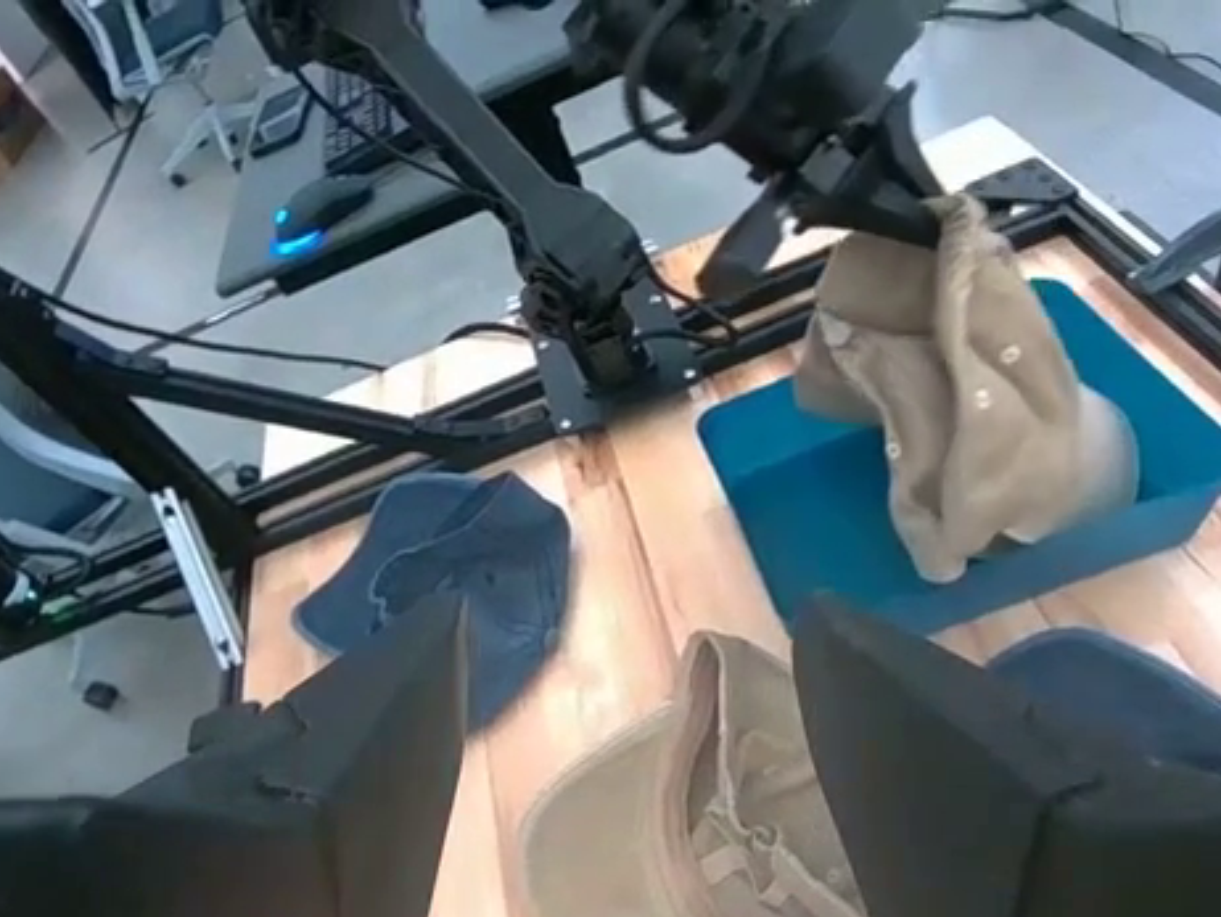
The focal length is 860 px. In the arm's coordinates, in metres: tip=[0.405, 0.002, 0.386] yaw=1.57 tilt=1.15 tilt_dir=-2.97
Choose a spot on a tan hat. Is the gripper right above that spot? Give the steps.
Tan hat: pixel (685, 860)
Where the gripper would land: below the picture
Offset right in the picture ≈ -0.086 m
Offset up in the picture ≈ 0.110 m
Picture right, in the arm's axes = (cos(yaw), sin(yaw)) = (cos(1.57), sin(1.57)) = (0.001, 1.000)
Picture up, in the arm's axes = (-sin(yaw), cos(yaw)) = (-1.000, 0.001)
Move = offset right × picture right + offset up × picture up = -0.086 × (0.001, 1.000) + 0.110 × (-1.000, 0.001) = (-0.110, -0.086) m
Target = tip + move = (0.405, 0.002) + (-0.110, -0.086) = (0.295, -0.084) m
Distance to move = √((-0.110)² + (-0.086)²) = 0.140 m
Lined up (within 0.02 m)? 0.140 ≥ 0.02, so no
